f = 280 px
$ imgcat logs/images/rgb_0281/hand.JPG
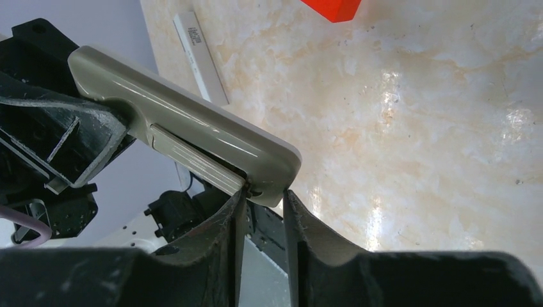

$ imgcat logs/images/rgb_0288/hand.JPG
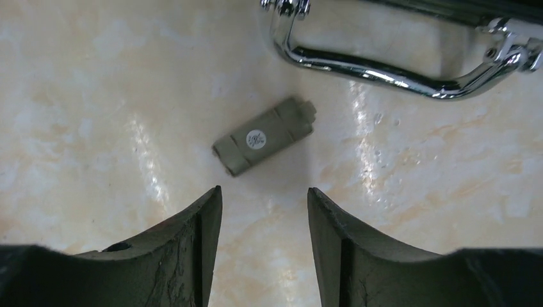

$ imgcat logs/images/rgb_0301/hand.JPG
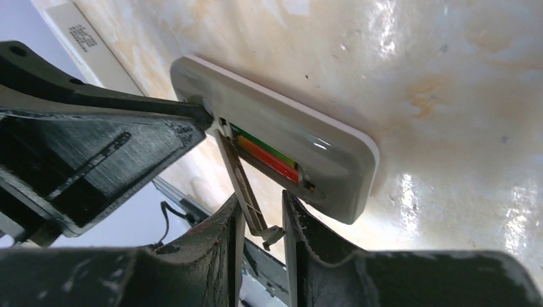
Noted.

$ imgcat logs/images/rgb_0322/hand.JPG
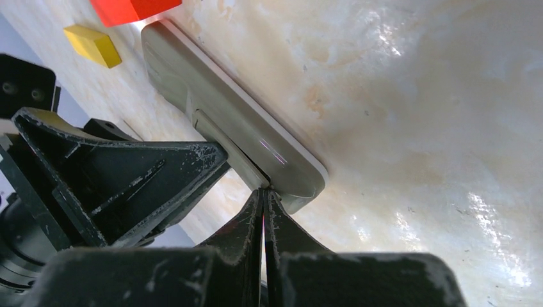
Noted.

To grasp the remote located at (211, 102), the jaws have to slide left.
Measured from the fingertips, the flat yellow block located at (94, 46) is 19.9 cm away.
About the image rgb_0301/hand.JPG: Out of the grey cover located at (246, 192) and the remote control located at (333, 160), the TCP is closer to the grey cover.
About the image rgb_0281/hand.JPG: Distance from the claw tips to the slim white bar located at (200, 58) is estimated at 33.9 cm.
